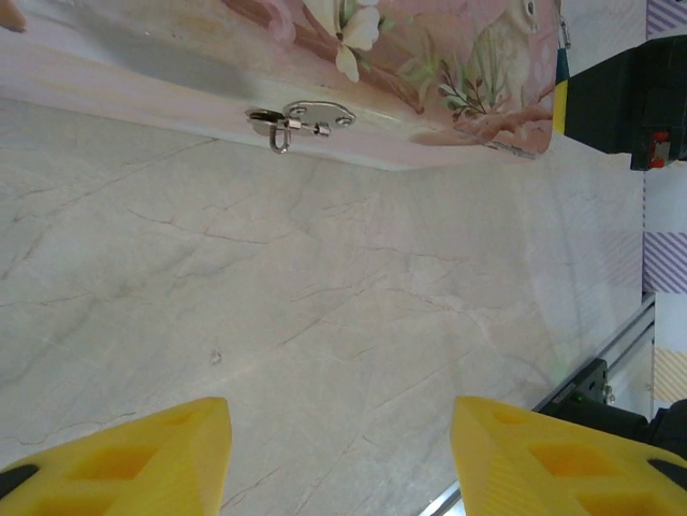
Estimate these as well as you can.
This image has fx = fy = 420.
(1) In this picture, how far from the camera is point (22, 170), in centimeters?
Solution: The distance from the camera to point (22, 170) is 13.6 cm.
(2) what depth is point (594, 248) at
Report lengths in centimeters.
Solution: The z-distance from the camera to point (594, 248) is 45.0 cm.
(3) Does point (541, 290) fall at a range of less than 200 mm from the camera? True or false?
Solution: False
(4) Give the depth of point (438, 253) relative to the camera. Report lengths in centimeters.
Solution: Looking through the camera, point (438, 253) is about 27.9 cm away.
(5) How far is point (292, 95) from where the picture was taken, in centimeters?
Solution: From the lens, point (292, 95) is about 10.5 cm away.
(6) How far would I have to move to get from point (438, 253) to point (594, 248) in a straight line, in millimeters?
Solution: Point (438, 253) and point (594, 248) sit about 271 mm from each other.
